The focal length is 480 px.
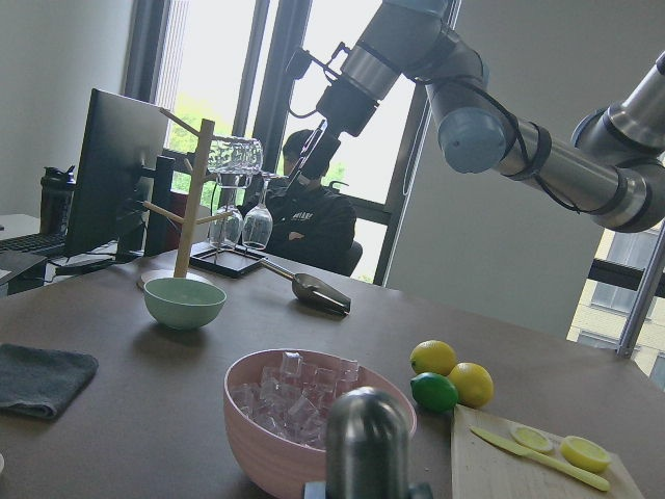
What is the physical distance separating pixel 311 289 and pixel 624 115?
2.223ft

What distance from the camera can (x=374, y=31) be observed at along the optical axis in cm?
65.6

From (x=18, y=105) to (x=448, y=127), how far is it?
2.305 meters

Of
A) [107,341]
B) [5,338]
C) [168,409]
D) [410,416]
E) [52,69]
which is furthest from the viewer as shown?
[52,69]

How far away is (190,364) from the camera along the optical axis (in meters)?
0.690

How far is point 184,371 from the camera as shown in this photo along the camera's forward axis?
2.176 ft

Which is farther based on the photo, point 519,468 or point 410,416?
point 519,468

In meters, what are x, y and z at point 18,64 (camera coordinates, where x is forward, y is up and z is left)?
(2.161, 0.844, 1.417)

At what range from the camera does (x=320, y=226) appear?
196.3cm

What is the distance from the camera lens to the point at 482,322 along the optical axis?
4.174 ft

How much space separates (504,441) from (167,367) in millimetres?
470

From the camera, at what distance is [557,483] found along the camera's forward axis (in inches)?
23.12

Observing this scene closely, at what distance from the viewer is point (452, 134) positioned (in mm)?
621

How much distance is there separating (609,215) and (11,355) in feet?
2.829

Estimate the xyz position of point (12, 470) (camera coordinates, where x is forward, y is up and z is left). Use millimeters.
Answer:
(424, -193, 283)

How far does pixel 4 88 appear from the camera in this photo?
2120 millimetres

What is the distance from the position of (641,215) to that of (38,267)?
115.8 centimetres

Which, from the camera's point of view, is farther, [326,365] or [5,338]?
[5,338]

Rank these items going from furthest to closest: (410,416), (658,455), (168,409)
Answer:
(658,455) → (168,409) → (410,416)

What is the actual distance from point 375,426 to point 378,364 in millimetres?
725

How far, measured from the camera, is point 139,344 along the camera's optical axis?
0.709 metres

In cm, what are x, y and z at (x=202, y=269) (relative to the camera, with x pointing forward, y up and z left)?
(114.5, -4.1, 31.0)

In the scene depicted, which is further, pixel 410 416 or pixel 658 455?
pixel 658 455
